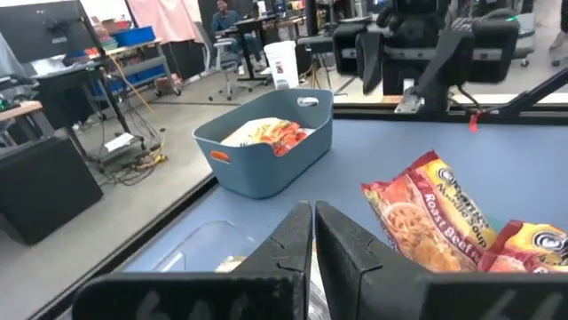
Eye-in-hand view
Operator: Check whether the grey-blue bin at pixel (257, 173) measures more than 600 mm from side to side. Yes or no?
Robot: no
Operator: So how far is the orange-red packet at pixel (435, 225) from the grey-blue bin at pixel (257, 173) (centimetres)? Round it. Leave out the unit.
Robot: 29
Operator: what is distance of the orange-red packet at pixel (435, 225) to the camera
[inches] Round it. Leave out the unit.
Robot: 10
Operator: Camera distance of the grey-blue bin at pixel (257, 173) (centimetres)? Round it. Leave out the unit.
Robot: 48
